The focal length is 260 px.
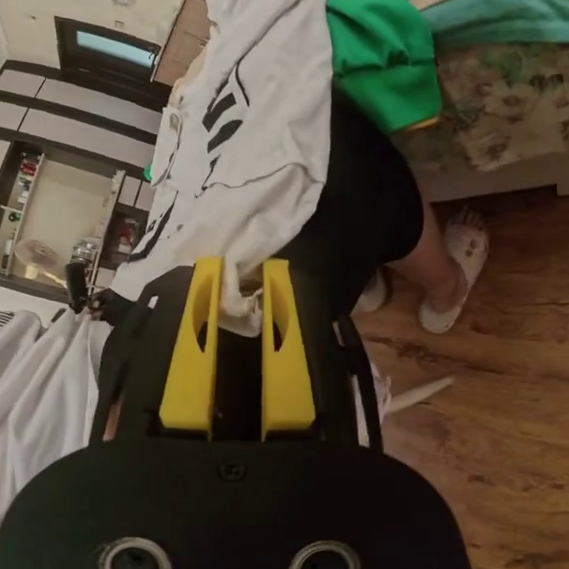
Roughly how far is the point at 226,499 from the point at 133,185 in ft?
11.954

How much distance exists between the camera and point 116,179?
2740 millimetres

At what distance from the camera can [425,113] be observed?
21.5 centimetres

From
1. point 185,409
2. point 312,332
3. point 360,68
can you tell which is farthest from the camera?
point 360,68

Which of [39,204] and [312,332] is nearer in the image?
[312,332]

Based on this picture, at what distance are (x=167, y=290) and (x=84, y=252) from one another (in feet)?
11.825

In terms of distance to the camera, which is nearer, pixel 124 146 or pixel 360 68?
pixel 360 68

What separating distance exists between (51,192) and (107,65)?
1883 mm

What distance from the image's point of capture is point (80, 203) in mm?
2673

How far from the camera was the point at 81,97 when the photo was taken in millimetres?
2214

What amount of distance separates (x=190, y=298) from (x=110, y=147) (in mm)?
3732

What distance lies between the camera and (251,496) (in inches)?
1.68

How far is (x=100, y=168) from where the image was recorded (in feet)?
8.783

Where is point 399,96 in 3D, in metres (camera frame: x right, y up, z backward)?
(0.120, 0.174, -0.206)

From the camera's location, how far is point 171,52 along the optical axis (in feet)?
5.385

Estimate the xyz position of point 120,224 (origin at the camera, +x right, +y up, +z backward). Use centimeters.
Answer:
(-214.1, 77.9, -296.8)

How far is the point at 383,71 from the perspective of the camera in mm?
190

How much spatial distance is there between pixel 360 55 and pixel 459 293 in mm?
622

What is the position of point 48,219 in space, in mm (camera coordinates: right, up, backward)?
(-3016, 820, -2432)

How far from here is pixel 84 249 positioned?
2.702 metres

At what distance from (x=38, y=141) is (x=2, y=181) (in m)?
0.714

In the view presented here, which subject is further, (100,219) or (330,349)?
(100,219)

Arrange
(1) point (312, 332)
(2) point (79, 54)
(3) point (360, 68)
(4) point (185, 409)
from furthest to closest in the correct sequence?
1. (2) point (79, 54)
2. (3) point (360, 68)
3. (1) point (312, 332)
4. (4) point (185, 409)
